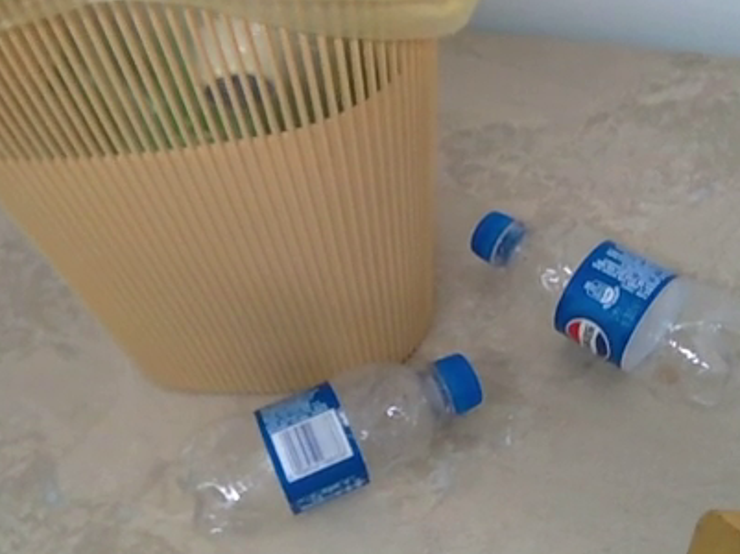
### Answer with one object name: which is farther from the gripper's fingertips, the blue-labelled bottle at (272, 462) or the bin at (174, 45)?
blue-labelled bottle

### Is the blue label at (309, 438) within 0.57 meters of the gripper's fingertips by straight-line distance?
Yes

